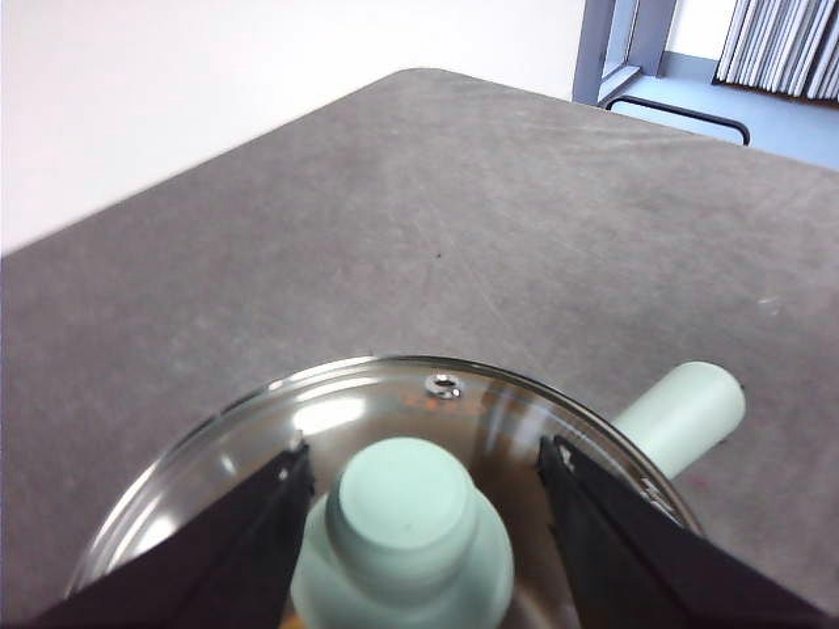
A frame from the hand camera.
### Report fingertip-to-lid near (488, 413) range. [cm]
7.2cm.

